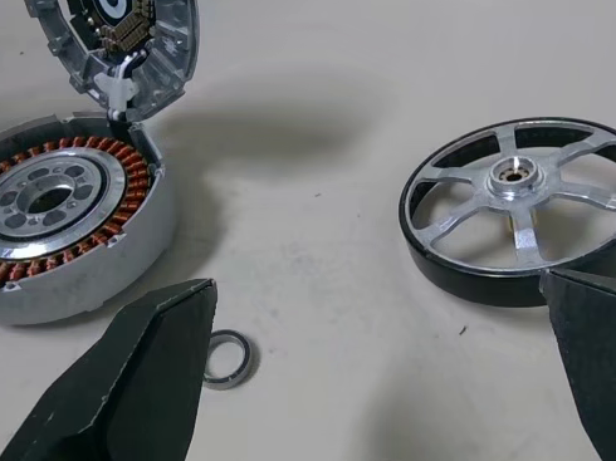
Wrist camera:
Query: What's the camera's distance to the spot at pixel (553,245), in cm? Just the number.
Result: 17.4
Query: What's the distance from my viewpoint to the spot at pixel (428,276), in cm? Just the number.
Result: 16.4
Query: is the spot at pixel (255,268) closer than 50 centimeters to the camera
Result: Yes
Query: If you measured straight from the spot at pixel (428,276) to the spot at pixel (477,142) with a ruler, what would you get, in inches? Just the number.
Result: 2.4
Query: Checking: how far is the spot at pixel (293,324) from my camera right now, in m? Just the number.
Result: 0.170
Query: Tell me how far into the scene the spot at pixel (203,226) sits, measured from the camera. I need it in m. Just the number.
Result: 0.205
